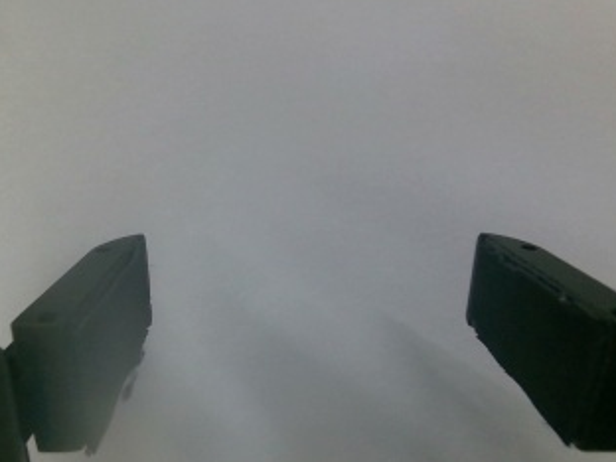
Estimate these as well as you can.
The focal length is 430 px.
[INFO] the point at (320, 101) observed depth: 19.3 cm
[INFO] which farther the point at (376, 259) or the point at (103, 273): the point at (376, 259)
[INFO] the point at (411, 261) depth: 14.4 cm
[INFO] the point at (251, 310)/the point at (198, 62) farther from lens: the point at (198, 62)
